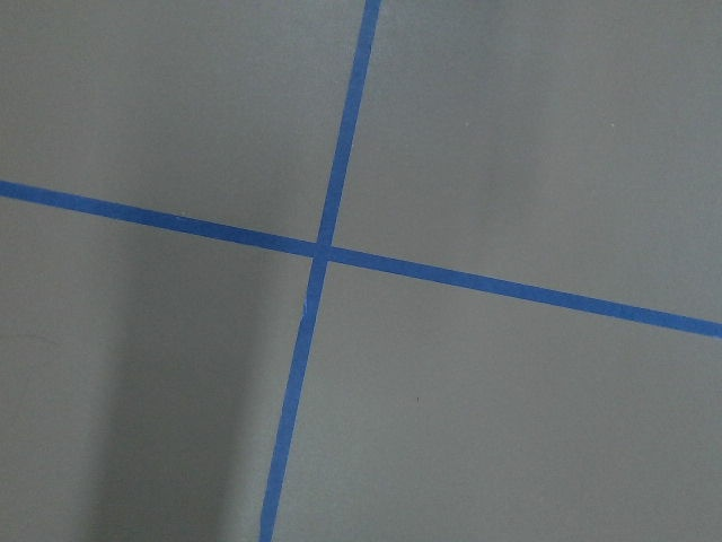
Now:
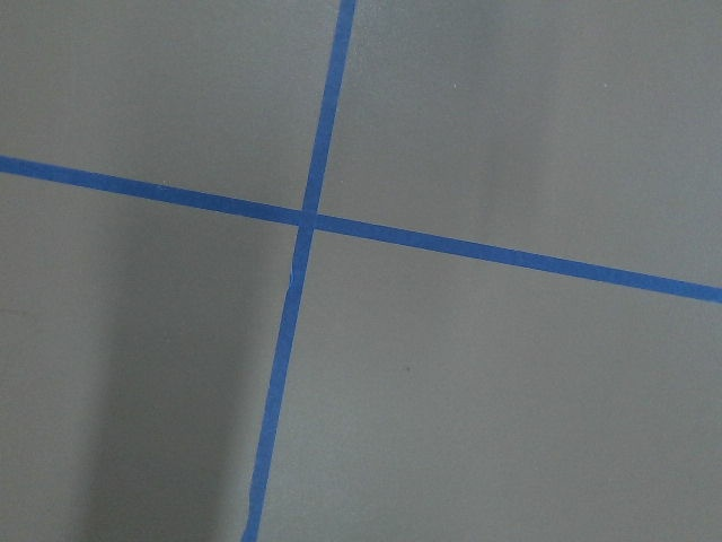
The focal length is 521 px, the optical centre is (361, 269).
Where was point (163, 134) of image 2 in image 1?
[182, 167]
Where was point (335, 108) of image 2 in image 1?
[350, 144]
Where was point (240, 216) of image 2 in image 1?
[256, 247]
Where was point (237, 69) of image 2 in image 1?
[256, 104]
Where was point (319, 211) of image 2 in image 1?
[334, 244]
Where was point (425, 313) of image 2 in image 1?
[434, 344]
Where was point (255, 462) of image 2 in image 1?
[266, 487]
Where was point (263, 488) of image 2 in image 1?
[274, 512]
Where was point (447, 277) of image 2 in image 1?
[456, 309]
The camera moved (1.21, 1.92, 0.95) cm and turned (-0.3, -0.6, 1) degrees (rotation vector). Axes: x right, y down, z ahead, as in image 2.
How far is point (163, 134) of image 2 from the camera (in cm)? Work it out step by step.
Same point in image 1: (182, 167)
Lens distortion: small
Without the rotation = (182, 167) rotated by (0.3, 0.6, -1) degrees = (186, 168)
Disparity in y = 168 − 134 = 34 px
Pixels from centre = 168 − 269 = -101 px
Depth = (focal length × move down − pixels from centre × move ahead) ÷ disparity = (521 × 1.92 − (-101) × 0.95) ÷ 34 = (1000.32 − (-95.95)) ÷ 34 = 1096.27 ÷ 34 = 32.2 cm
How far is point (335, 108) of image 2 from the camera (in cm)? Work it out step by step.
Same point in image 1: (350, 144)
Lens distortion: small
Without the rotation = (350, 144) rotated by (0.3, 0.6, -1) degrees = (353, 141)
Disparity in y = 141 − 108 = 33 px
Pixels from centre = 141 − 269 = -128 px
Depth = (focal length × move down − pixels from centre × move ahead) ÷ disparity = (521 × 1.92 − (-128) × 0.95) ÷ 33 = (1000.32 − (-121.6)) ÷ 33 = 1121.92 ÷ 33 = 34.0 cm
